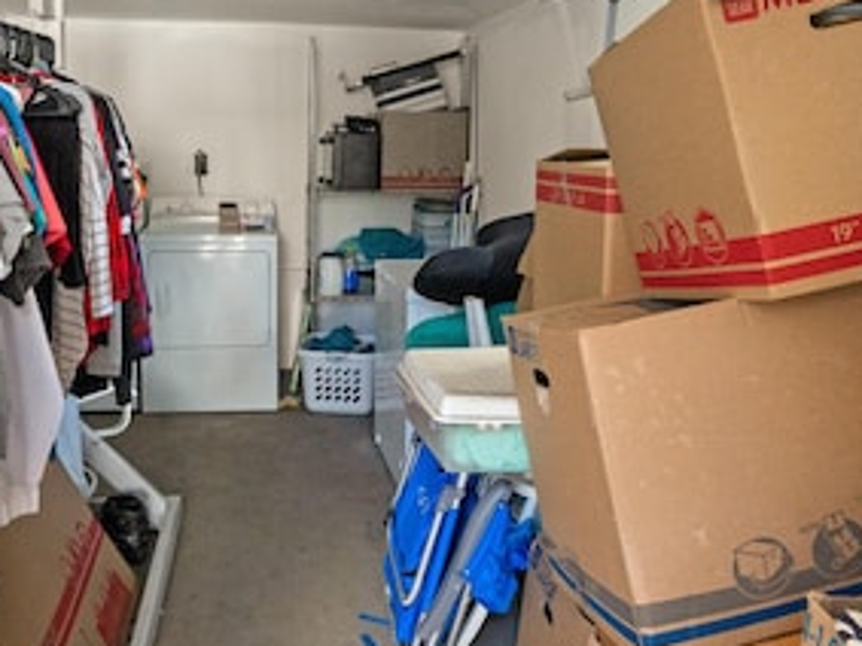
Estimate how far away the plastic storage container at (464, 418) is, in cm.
174.8
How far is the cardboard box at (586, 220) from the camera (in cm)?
187.8
